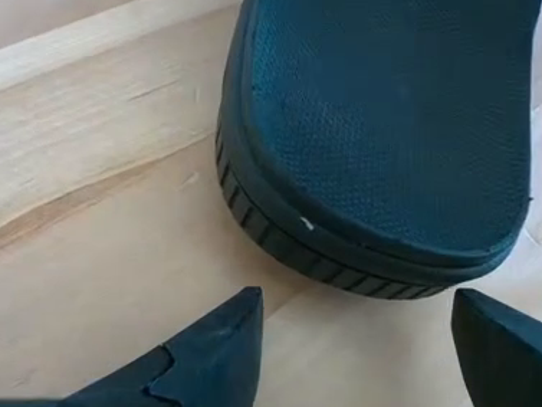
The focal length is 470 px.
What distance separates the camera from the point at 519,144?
0.114 meters

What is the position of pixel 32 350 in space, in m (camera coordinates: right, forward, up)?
(-0.049, 0.097, -0.030)

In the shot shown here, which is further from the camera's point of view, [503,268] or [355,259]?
[503,268]

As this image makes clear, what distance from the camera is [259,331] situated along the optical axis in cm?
9.8

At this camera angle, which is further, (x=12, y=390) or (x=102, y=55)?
(x=102, y=55)

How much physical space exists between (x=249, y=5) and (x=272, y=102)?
0.028 m

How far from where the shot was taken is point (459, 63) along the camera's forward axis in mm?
120

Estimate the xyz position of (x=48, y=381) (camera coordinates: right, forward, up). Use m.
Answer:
(-0.045, 0.096, -0.036)

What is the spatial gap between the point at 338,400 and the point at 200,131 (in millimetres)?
77

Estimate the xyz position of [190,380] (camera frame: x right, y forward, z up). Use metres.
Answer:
(-0.011, 0.063, -0.024)

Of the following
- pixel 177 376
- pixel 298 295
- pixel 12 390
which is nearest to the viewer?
pixel 177 376

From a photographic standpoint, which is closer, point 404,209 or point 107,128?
point 404,209

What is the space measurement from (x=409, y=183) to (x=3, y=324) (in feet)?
0.297

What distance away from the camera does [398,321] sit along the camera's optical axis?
0.391 feet

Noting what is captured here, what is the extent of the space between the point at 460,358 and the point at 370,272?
0.082 ft

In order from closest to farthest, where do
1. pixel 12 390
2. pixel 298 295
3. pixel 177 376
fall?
pixel 177 376 < pixel 12 390 < pixel 298 295

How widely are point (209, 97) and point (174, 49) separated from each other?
0.69 inches

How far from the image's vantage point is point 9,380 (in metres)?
0.094

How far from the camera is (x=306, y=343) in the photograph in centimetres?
11.1

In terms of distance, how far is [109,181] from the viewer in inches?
4.55

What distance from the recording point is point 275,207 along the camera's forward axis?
96mm

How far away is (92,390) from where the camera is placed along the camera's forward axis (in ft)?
0.203

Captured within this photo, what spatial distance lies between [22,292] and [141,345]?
0.027 metres
